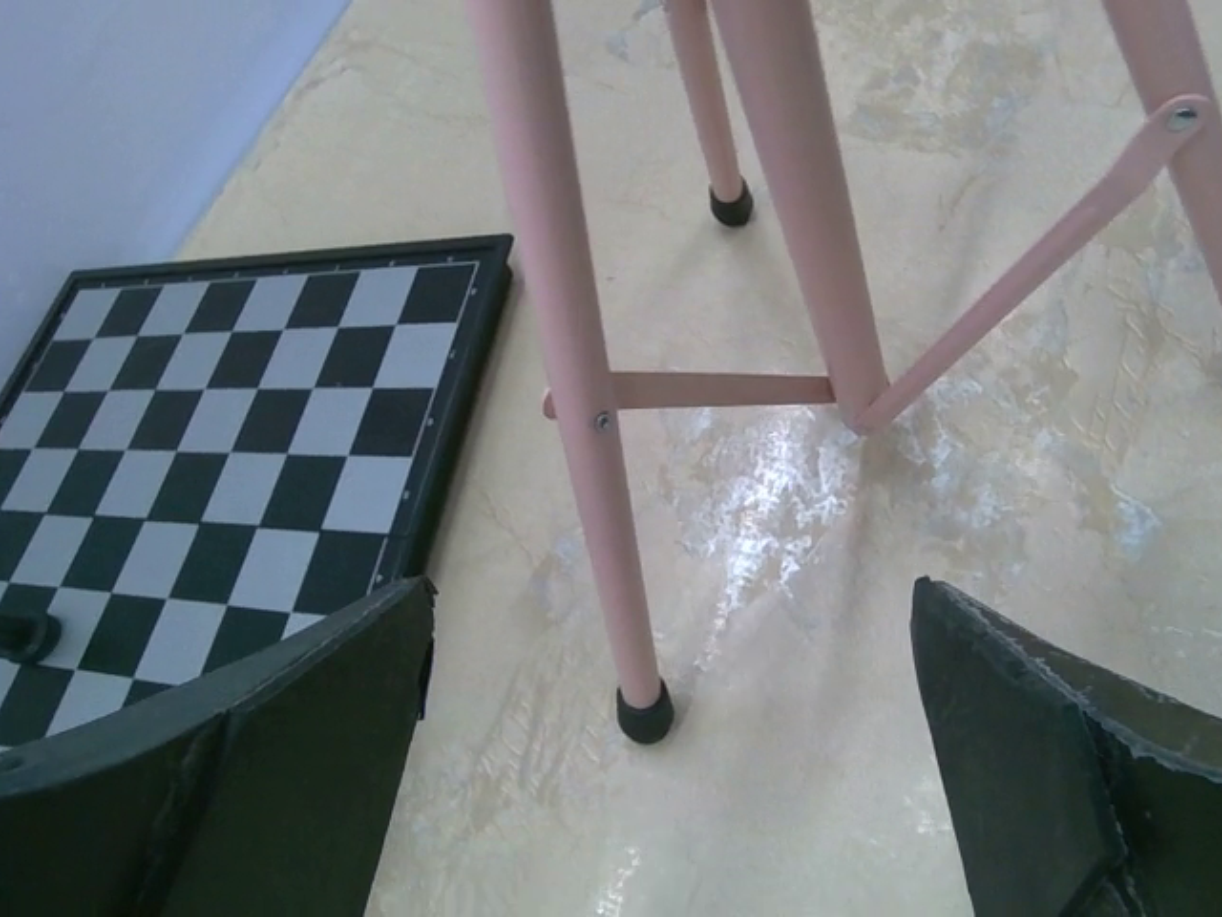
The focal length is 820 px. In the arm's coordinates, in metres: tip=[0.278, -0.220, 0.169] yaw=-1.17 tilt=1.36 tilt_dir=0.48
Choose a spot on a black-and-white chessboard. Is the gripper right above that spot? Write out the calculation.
Black-and-white chessboard: at (197, 488)
Going straight down, the gripper lands at: (834, 748)
Gap right in the picture: about -0.291 m
Gap up in the picture: about 0.128 m
Picture right, in the arm's axes = (cos(yaw), sin(yaw)) = (cos(-1.17), sin(-1.17)) = (0.390, -0.921)
Picture up, in the arm's axes = (-sin(yaw), cos(yaw)) = (0.921, 0.390)
Move = gap right * picture right + gap up * picture up = -0.291 * (0.390, -0.921) + 0.128 * (0.921, 0.390) = (0.004, 0.318) m
New position = tip + move = (0.278, -0.220) + (0.004, 0.318) = (0.282, 0.098) m
Length of the move = sqrt(0.004^2 + 0.318^2) = 0.318 m
Lined up (within 0.02 m)? 0.318 >= 0.02, so no
